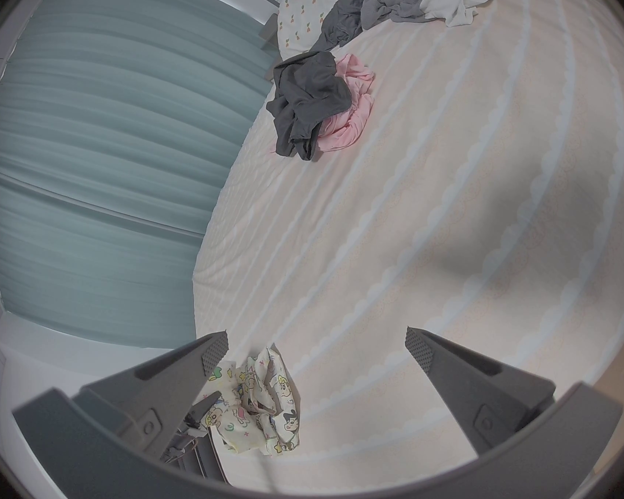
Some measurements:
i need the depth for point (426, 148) 20.1 centimetres or so.
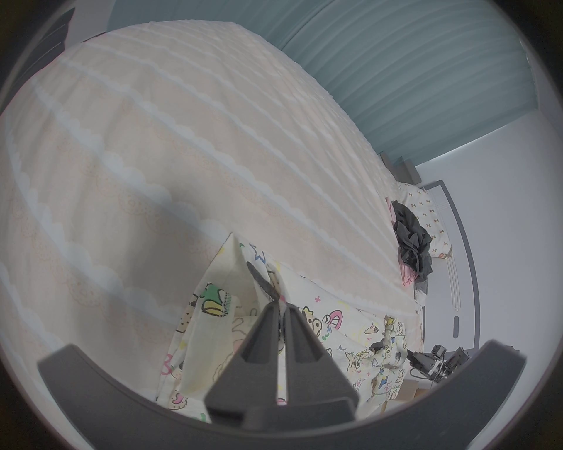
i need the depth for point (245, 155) 17.7 centimetres or so.
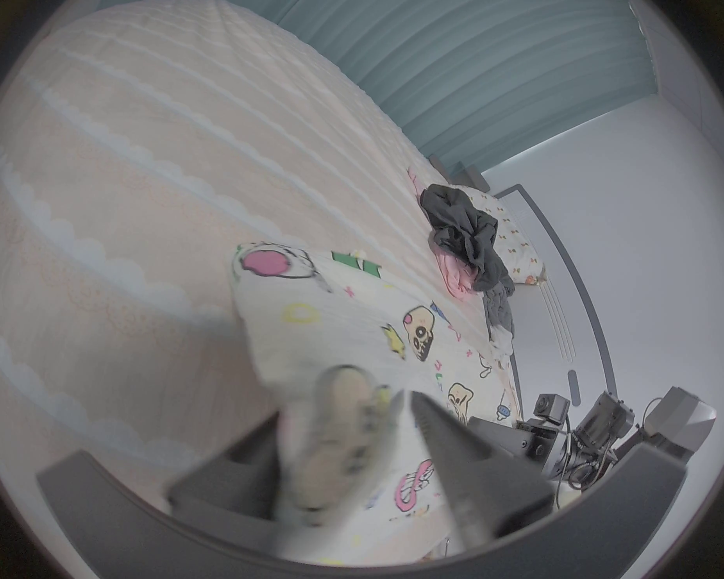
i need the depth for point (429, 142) 122.2 centimetres or so.
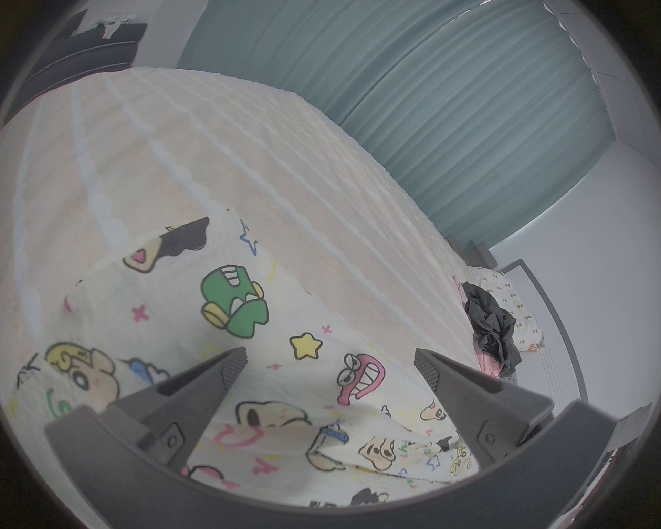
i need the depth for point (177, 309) 7.3 centimetres or so.
